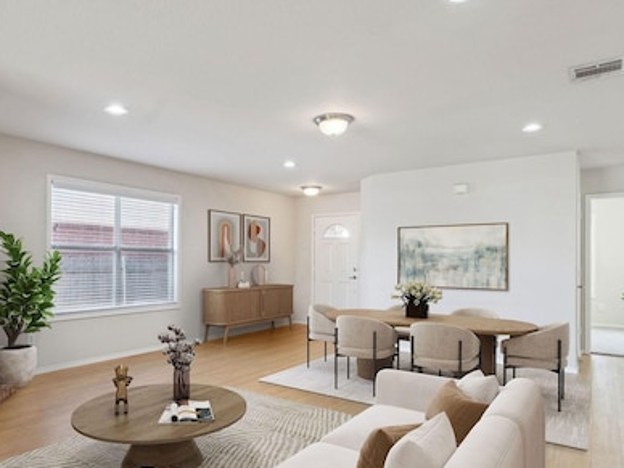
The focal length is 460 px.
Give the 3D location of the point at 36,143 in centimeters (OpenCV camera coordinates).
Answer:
(-309, -100, 495)

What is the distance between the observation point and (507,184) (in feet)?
19.7

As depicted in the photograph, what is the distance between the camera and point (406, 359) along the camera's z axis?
220 inches

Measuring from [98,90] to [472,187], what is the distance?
4.62 meters

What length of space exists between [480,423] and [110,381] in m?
4.04

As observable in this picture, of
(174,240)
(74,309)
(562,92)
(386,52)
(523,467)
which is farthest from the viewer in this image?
(174,240)

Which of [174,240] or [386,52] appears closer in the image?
[386,52]

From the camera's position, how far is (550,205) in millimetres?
5709

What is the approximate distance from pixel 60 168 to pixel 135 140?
1.06m

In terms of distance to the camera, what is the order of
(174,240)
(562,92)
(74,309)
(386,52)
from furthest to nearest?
1. (174,240)
2. (74,309)
3. (562,92)
4. (386,52)

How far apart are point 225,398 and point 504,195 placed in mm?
4508

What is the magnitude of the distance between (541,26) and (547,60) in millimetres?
518

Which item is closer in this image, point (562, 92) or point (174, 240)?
point (562, 92)

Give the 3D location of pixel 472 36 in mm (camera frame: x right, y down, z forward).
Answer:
(903, -1123, 2798)

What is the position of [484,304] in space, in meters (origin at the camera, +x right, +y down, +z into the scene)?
(2.21, 0.94, 6.08)

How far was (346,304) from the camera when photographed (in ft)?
28.4

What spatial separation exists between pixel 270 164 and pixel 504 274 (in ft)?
10.9

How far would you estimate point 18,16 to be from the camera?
8.03 ft

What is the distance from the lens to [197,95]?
12.0ft

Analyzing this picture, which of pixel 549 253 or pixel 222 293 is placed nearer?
pixel 549 253

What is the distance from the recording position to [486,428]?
5.21 feet

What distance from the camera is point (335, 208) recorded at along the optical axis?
8.92m

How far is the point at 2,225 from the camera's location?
4.63m
